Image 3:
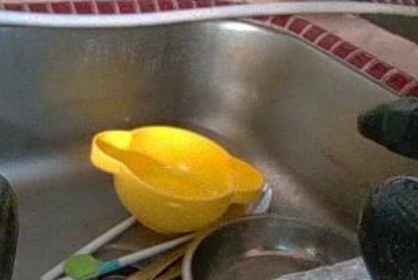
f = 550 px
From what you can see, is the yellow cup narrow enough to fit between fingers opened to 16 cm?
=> Yes.
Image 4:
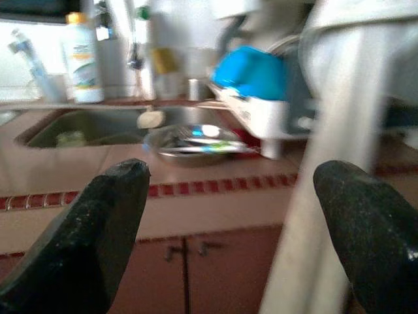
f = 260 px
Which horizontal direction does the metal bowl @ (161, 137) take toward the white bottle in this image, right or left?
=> Left.
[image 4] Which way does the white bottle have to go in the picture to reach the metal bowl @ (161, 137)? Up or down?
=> Down.
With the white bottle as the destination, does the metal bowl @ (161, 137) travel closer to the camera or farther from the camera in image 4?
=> Farther.
